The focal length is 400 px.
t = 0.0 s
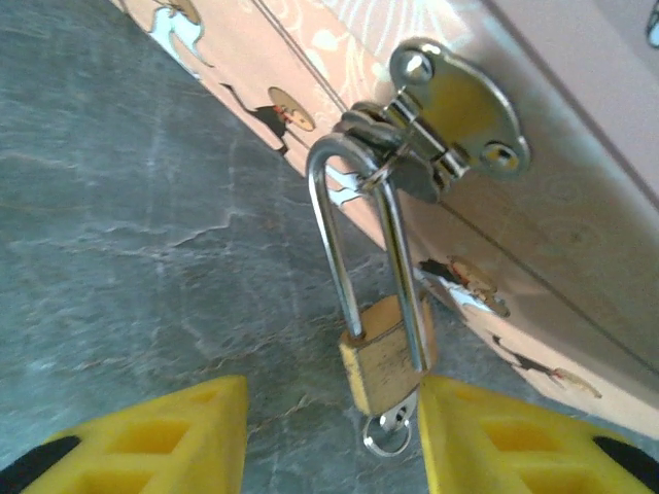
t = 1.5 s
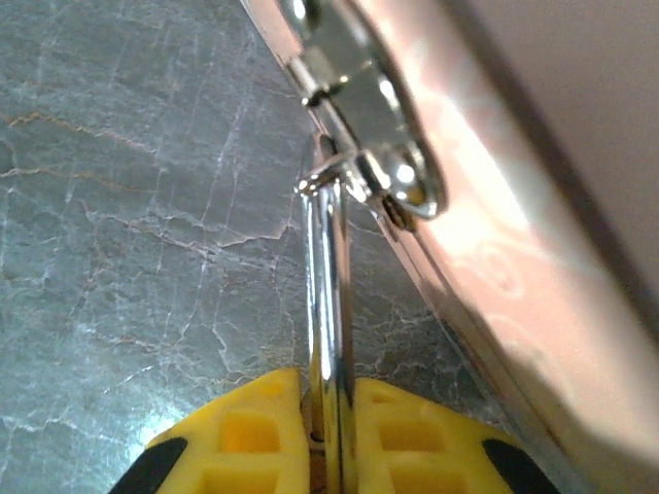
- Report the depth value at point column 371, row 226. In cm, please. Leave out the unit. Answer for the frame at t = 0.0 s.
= 12.1
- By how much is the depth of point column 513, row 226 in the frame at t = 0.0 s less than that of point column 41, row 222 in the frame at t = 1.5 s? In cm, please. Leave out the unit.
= 4.2
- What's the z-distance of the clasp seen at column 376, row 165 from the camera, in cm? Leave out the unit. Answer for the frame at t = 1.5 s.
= 5.8
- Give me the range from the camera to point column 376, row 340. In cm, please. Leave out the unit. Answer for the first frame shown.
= 11.3
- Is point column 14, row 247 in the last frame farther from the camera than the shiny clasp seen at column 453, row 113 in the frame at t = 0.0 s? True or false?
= true
